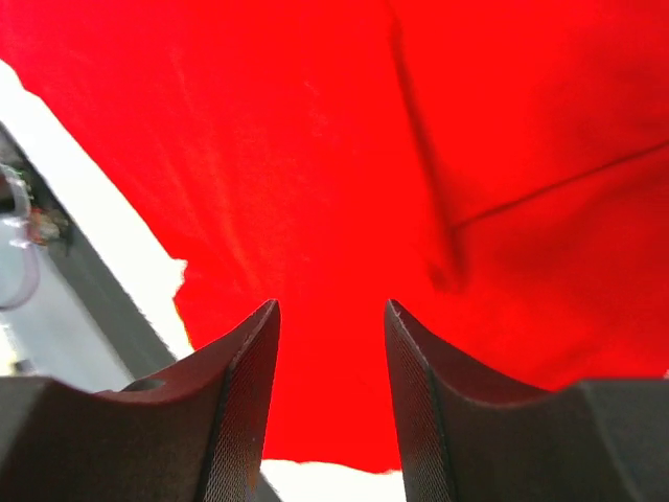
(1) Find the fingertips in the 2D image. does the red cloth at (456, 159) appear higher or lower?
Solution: Higher.
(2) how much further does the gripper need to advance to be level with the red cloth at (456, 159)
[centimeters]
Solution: Approx. 6.9 centimeters.
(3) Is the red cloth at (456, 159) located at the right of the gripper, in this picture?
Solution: yes
